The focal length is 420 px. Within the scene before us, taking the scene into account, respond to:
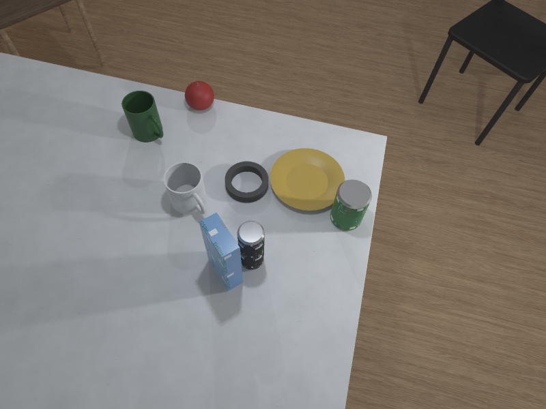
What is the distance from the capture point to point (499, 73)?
97.76 inches

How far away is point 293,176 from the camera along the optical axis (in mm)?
1036

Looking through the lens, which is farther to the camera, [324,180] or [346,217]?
[324,180]

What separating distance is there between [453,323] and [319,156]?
109.4 cm

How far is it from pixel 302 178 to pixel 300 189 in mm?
34

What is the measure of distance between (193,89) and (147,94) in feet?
0.388

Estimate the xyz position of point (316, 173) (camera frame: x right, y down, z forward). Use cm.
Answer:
(10.7, -7.7, 104.3)

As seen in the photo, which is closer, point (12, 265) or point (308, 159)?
point (12, 265)

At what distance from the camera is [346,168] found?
1059 millimetres

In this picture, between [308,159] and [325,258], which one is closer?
[325,258]

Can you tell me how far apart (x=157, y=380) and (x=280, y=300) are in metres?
0.281

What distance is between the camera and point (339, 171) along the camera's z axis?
40.72 inches

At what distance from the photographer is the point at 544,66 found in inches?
72.73

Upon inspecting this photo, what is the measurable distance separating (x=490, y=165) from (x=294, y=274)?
1659 millimetres

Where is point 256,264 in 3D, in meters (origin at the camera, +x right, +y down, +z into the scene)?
(-0.034, 0.126, 0.888)

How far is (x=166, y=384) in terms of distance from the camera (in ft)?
2.598

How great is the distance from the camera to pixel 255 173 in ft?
3.412

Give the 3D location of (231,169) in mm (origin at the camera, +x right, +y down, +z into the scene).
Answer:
(-101, -85, 1016)

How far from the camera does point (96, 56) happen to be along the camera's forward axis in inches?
96.30

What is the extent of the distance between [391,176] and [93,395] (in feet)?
5.484

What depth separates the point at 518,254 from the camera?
188.9 cm
